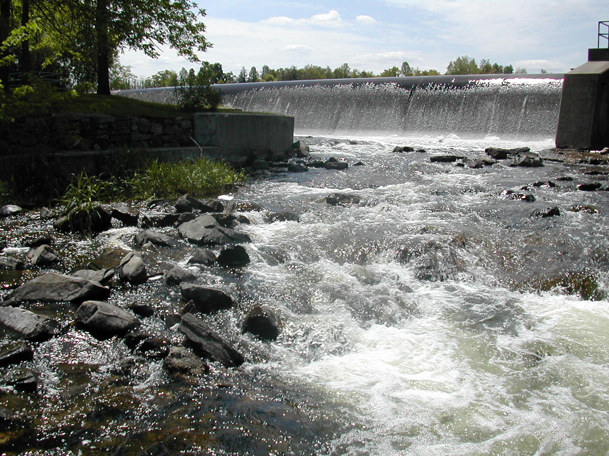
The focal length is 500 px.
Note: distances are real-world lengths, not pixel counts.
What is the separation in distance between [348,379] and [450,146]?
15542mm

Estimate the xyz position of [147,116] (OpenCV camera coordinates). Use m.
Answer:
(-3.83, -2.74, 12.16)

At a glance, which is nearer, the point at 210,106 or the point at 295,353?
the point at 295,353

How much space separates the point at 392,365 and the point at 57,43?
14.3 meters

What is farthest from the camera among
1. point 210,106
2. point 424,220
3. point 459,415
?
point 210,106

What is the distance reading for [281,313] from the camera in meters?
4.97

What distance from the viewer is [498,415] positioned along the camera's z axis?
11.4ft

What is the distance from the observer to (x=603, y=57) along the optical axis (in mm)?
19922

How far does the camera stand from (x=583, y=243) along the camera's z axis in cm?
708

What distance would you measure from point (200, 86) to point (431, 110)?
34.1ft

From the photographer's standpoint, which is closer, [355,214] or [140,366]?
[140,366]

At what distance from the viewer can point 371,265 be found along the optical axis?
6414mm

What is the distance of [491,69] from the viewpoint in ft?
104

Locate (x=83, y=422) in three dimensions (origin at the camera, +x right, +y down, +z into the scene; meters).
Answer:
(-1.37, 1.22, 3.10)

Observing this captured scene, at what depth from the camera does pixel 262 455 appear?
2.98 m

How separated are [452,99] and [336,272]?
16.4 meters

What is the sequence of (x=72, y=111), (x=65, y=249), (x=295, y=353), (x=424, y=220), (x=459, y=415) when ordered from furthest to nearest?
(x=72, y=111) → (x=424, y=220) → (x=65, y=249) → (x=295, y=353) → (x=459, y=415)

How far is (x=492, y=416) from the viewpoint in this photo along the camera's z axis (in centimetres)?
347

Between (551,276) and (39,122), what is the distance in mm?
9473

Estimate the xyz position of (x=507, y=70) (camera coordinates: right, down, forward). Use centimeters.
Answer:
(1281, -995, 3144)

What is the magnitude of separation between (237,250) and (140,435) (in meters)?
3.38

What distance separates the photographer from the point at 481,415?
348 cm

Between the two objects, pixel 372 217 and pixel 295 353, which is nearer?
pixel 295 353
